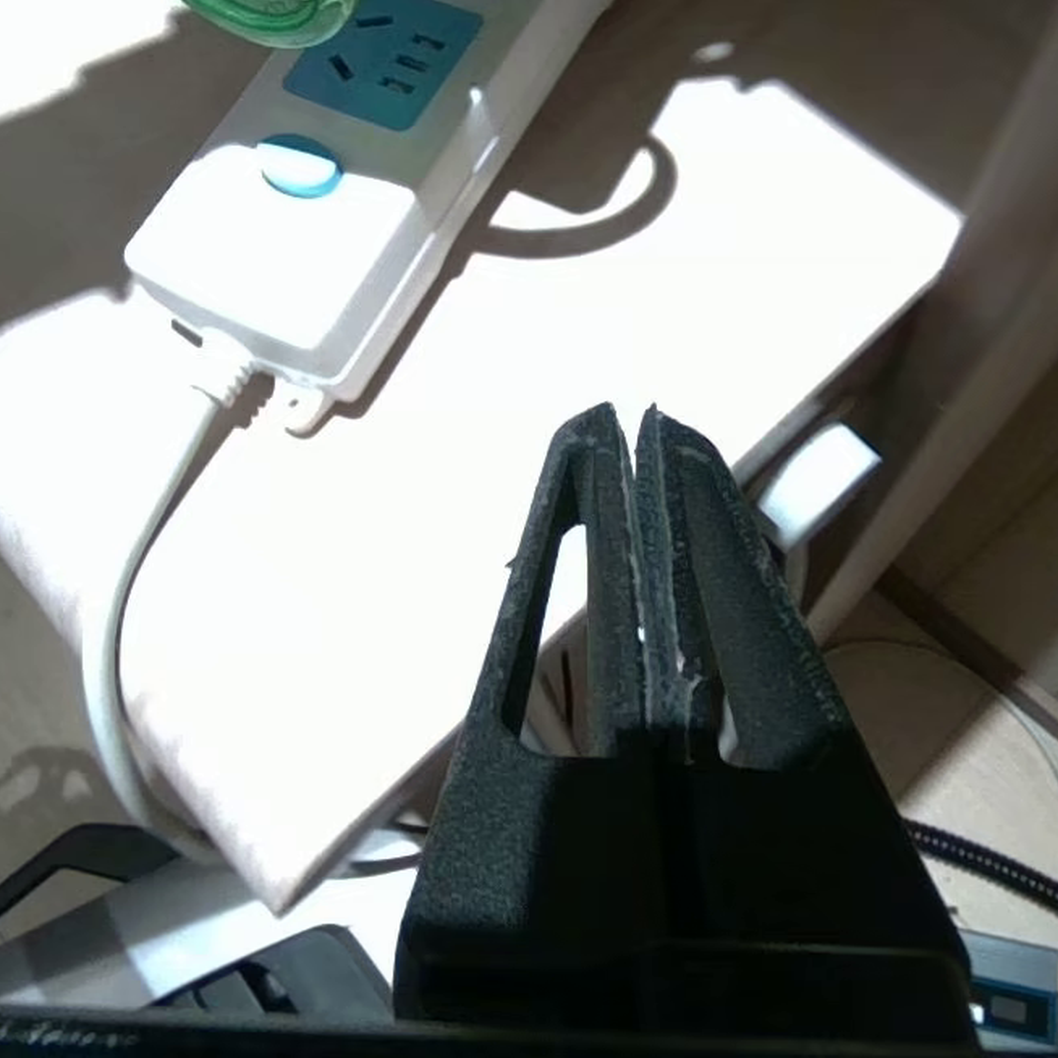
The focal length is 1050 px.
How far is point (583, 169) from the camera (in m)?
0.252
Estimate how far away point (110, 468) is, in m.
0.229
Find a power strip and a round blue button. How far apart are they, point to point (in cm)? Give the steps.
Power strip: pixel (288, 246), depth ≈ 21.3 cm
Round blue button: pixel (303, 170), depth ≈ 21.5 cm
Gap across the image ≈ 1.7 cm
Depth gap = 21.5 − 21.3 = 0.2 cm
Distance = √(gap across the image² + depth gap²) = √(1.7² + 0.2²) = 1.7 cm
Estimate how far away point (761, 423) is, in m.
0.215
